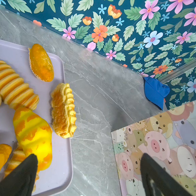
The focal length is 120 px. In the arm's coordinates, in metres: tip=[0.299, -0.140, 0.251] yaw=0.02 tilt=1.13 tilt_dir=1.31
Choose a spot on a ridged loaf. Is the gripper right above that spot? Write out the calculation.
Ridged loaf: at (11, 84)
Going straight down, the gripper lands at: (33, 171)
Error right in the picture ≈ -0.098 m
Error up in the picture ≈ 0.159 m
Picture right, in the arm's axes = (cos(yaw), sin(yaw)) = (cos(0.02), sin(0.02)) = (1.000, 0.020)
Picture up, in the arm's axes = (-sin(yaw), cos(yaw)) = (-0.020, 1.000)
Move = error right * picture right + error up * picture up = -0.098 * (1.000, 0.020) + 0.159 * (-0.020, 1.000) = (-0.101, 0.157) m
Target = tip + move = (0.299, -0.140) + (-0.101, 0.157) = (0.198, 0.017) m
Distance to move = sqrt((-0.101)^2 + 0.157^2) = 0.187 m
Lined up (within 0.02 m)? 0.187 >= 0.02, so no
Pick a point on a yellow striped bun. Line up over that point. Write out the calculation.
Yellow striped bun: at (32, 132)
Going straight down, the gripper lands at: (33, 171)
Error right in the picture ≈ -0.030 m
Error up in the picture ≈ 0.056 m
Picture right, in the arm's axes = (cos(yaw), sin(yaw)) = (cos(0.02), sin(0.02)) = (1.000, 0.020)
Picture up, in the arm's axes = (-sin(yaw), cos(yaw)) = (-0.020, 1.000)
Move = error right * picture right + error up * picture up = -0.030 * (1.000, 0.020) + 0.056 * (-0.020, 1.000) = (-0.031, 0.055) m
Target = tip + move = (0.299, -0.140) + (-0.031, 0.055) = (0.268, -0.085) m
Distance to move = sqrt((-0.031)^2 + 0.055^2) = 0.063 m
Lined up to begin with (within 0.02 m)? 0.063 >= 0.02, so no
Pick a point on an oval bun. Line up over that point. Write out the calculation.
Oval bun: at (41, 63)
Going straight down, the gripper lands at: (33, 171)
Error right in the picture ≈ -0.050 m (measured parallel to the ground, though from here the point appears right of the landing spot)
Error up in the picture ≈ 0.237 m
Picture right, in the arm's axes = (cos(yaw), sin(yaw)) = (cos(0.02), sin(0.02)) = (1.000, 0.020)
Picture up, in the arm's axes = (-sin(yaw), cos(yaw)) = (-0.020, 1.000)
Move = error right * picture right + error up * picture up = -0.050 * (1.000, 0.020) + 0.237 * (-0.020, 1.000) = (-0.055, 0.236) m
Target = tip + move = (0.299, -0.140) + (-0.055, 0.236) = (0.244, 0.096) m
Distance to move = sqrt((-0.055)^2 + 0.236^2) = 0.242 m
Lined up to begin with (within 0.02 m)? 0.242 >= 0.02, so no
